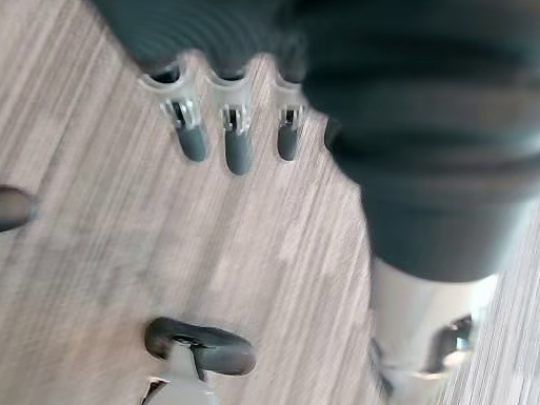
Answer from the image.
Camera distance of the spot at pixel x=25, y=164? The depth at the spot at pixel x=25, y=164 is 19.2 in.
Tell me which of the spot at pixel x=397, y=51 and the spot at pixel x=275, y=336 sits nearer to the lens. Comparing the spot at pixel x=397, y=51 with the spot at pixel x=275, y=336, the nearer to the camera is the spot at pixel x=397, y=51.
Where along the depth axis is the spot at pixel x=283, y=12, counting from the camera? The range from the camera to the spot at pixel x=283, y=12 is 2.7 in.
